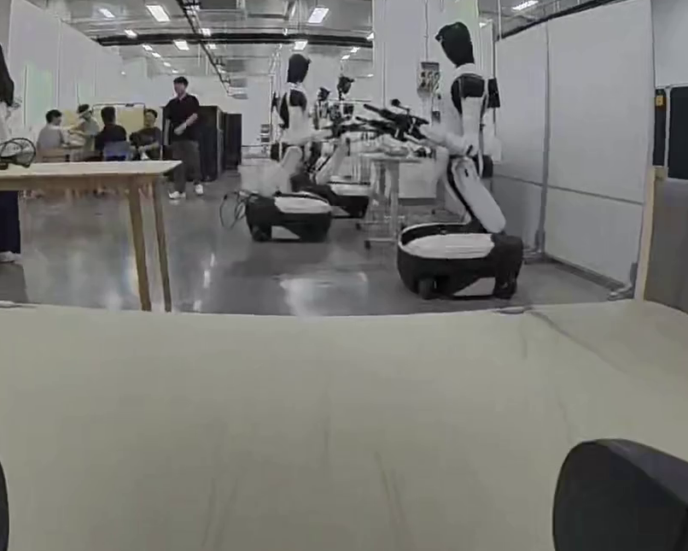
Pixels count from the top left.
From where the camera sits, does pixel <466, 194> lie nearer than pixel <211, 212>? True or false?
true
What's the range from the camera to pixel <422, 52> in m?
Close to 5.65 m.
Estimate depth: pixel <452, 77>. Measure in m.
I'd say 2.52 m.
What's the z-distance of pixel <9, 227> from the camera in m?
Somewhere near 3.17 m.
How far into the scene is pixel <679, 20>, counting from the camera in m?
Looks like 5.91 m.
